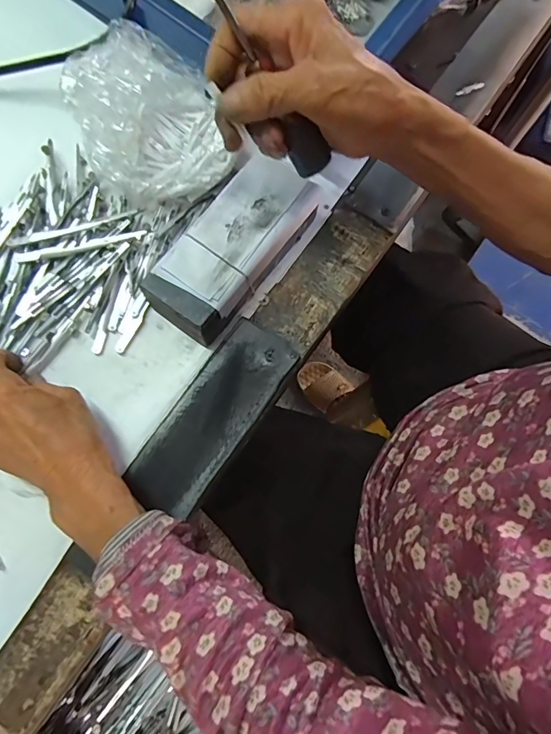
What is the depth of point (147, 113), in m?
0.32
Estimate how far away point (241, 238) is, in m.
0.32
